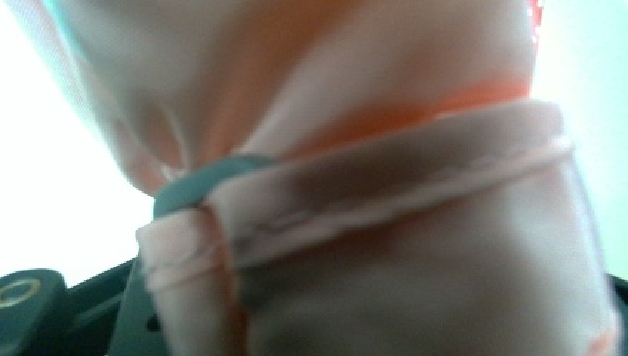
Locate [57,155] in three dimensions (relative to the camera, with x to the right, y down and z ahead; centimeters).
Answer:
(-16.5, -1.5, 20.4)

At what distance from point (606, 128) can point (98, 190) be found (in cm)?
34.4

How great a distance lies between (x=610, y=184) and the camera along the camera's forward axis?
21.4cm

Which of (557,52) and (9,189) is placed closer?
(9,189)

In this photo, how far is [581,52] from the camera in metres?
0.238

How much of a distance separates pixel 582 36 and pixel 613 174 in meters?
0.108

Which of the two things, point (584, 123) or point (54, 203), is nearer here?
point (54, 203)

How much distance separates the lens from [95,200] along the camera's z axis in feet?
0.653

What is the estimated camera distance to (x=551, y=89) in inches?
9.04

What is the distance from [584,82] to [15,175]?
39.2 centimetres

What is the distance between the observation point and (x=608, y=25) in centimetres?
24.4

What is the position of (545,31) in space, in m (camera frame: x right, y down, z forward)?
(0.175, -0.111, 0.242)

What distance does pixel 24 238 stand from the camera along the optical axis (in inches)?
7.60

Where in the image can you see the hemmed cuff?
(385, 184)

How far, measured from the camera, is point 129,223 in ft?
0.642

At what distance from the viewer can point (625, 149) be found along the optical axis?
22.1cm

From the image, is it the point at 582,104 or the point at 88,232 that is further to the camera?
the point at 582,104

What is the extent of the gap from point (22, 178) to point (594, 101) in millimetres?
389
